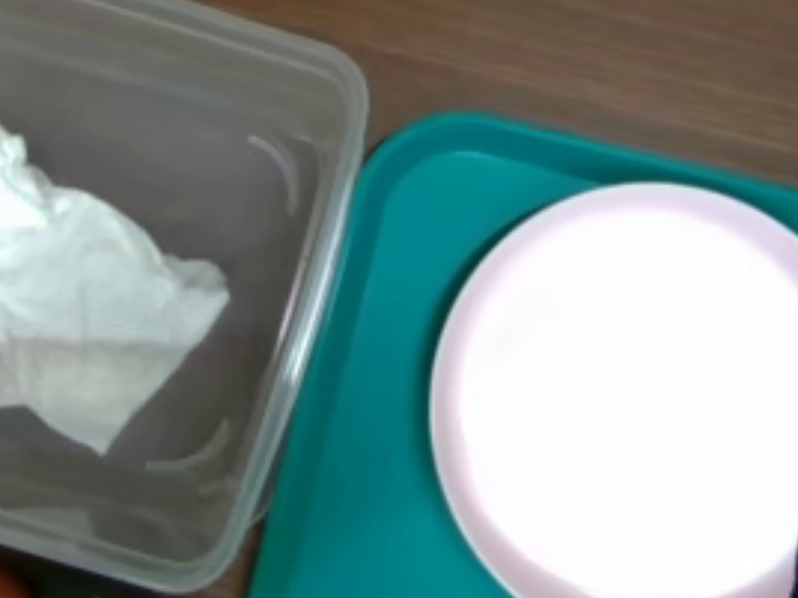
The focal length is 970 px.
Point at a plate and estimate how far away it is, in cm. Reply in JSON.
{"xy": [656, 388], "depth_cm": 40.6}
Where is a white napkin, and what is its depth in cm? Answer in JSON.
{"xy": [28, 307], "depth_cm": 37.6}
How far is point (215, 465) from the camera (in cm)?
39.9
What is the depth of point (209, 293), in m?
0.396
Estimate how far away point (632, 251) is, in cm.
41.1
